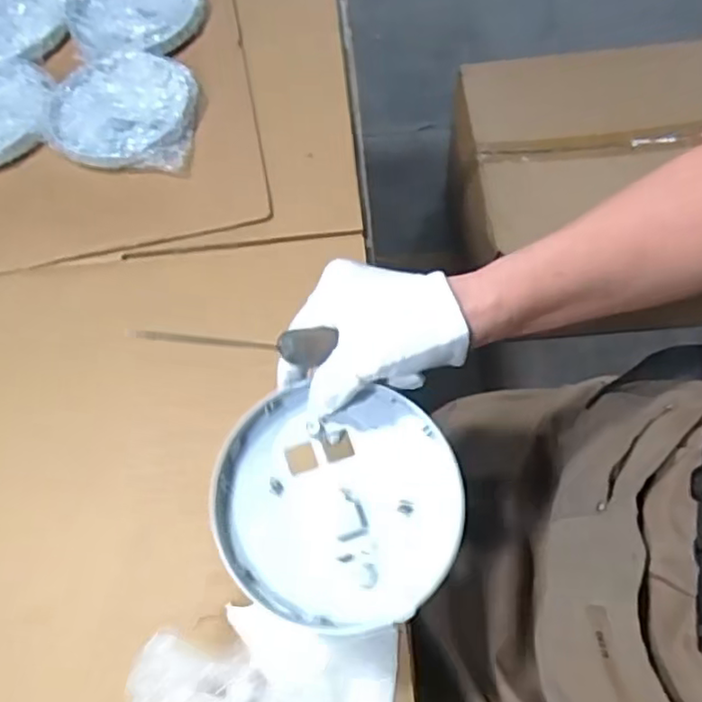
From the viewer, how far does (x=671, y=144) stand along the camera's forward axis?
3.758ft

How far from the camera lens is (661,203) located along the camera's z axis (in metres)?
0.349

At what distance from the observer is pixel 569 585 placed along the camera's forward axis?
0.411 meters

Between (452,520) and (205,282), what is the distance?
32.8cm

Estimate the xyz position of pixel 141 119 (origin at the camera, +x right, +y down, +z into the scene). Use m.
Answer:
(-0.207, -0.229, 0.626)

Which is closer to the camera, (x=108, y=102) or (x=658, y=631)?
(x=658, y=631)

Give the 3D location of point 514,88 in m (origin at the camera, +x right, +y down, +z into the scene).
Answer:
(0.332, -0.536, 1.316)

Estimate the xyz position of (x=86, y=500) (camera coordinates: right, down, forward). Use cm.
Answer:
(-20.3, 11.5, 48.5)

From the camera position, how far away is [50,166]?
0.626 metres

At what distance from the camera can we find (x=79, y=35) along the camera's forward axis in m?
0.704

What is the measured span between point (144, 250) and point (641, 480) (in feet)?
1.446

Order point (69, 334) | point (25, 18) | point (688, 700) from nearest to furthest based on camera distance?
point (688, 700), point (69, 334), point (25, 18)

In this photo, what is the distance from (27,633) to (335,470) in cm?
25.8

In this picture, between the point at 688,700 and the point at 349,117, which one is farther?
the point at 349,117

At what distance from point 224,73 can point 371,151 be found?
1.014 meters

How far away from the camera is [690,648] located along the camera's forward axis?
33.6 centimetres

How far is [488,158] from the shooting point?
1.149 m

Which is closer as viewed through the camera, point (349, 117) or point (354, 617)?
point (354, 617)

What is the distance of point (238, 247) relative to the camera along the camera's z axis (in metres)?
0.575

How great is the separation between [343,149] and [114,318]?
0.884 ft

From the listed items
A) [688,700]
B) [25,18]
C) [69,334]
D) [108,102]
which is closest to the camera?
[688,700]

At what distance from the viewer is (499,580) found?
0.473 m

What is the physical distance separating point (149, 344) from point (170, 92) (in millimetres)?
271
